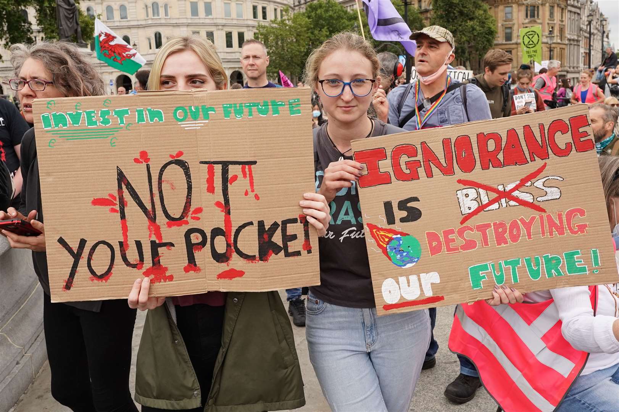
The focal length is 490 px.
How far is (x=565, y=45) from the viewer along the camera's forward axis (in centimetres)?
7250

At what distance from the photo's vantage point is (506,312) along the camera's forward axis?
2.03m

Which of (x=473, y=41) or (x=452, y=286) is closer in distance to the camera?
(x=452, y=286)

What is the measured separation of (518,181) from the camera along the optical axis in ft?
5.88

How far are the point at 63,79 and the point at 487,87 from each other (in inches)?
160

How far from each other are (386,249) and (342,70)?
677 millimetres

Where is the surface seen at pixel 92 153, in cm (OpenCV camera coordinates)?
(-73, -18, 163)

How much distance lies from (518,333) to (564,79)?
13.5 m

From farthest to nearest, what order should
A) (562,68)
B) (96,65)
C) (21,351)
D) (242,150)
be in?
1. (562,68)
2. (21,351)
3. (96,65)
4. (242,150)

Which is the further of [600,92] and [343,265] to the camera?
[600,92]

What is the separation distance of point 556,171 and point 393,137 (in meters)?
0.62

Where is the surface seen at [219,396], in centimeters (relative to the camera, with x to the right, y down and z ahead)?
(-33, 70, 178)

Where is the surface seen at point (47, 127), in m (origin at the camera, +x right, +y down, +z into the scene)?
(-0.87, -0.26, 1.62)

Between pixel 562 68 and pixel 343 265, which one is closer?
pixel 343 265

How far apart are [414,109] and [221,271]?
204 cm

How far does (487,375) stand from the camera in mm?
2137

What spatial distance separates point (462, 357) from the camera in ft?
7.54

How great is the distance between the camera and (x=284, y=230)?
5.52 ft

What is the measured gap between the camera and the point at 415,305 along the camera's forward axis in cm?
176

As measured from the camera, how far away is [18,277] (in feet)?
11.2

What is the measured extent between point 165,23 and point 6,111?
64286 mm

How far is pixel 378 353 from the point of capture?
73.3 inches

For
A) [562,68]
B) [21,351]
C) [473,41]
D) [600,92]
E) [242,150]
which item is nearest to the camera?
[242,150]
